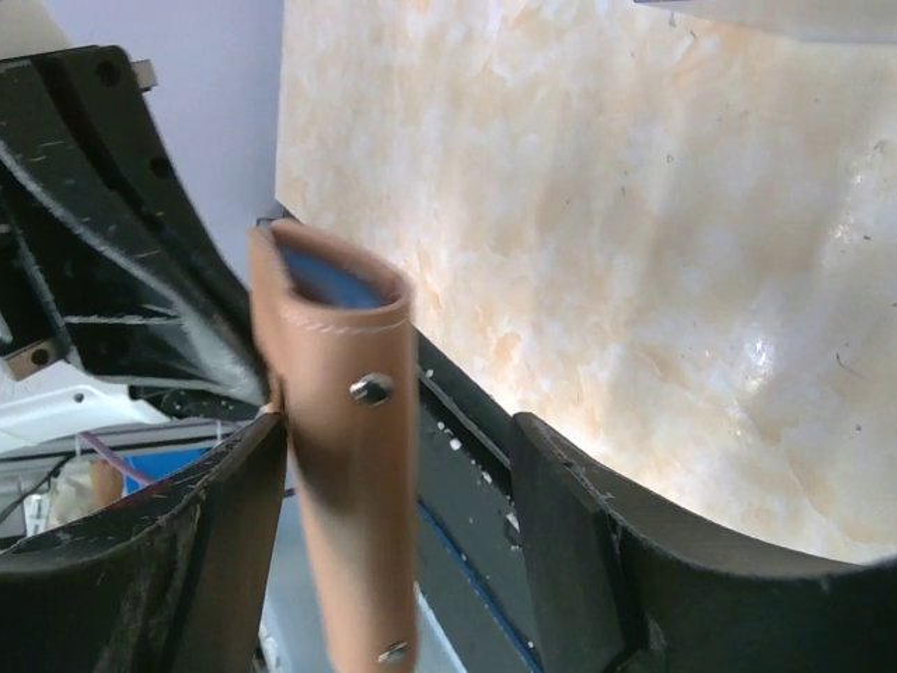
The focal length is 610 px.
how far is the brown leather sheath at column 341, row 351 off the gripper centerline, left or right? (Unit: m)
Answer: left 0.010 meters
